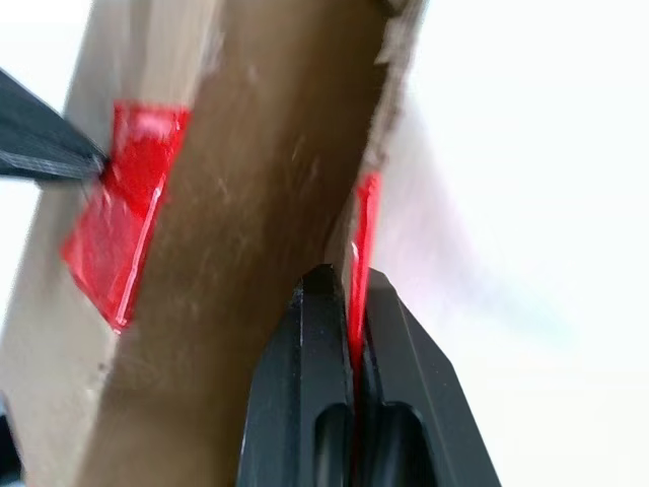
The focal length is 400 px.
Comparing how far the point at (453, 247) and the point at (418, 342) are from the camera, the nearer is the point at (418, 342).
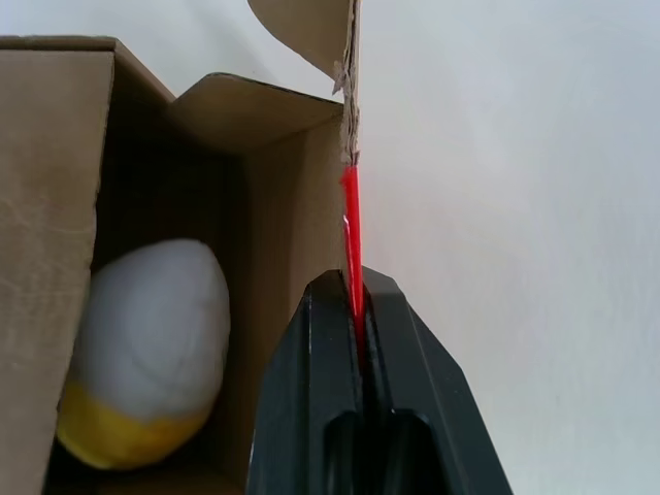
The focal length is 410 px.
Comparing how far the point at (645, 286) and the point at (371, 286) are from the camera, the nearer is the point at (371, 286).
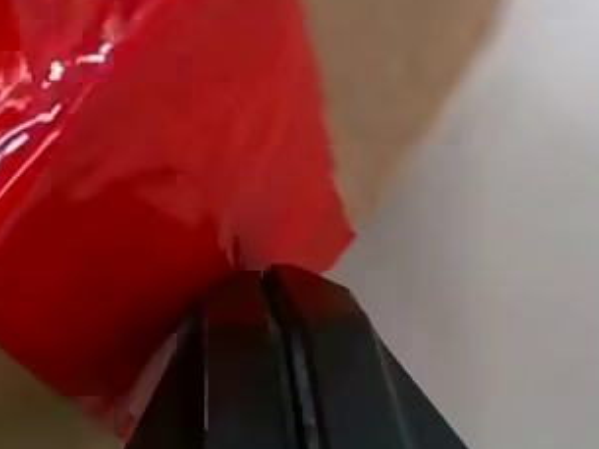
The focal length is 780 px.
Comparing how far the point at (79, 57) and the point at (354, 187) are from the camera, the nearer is the point at (79, 57).
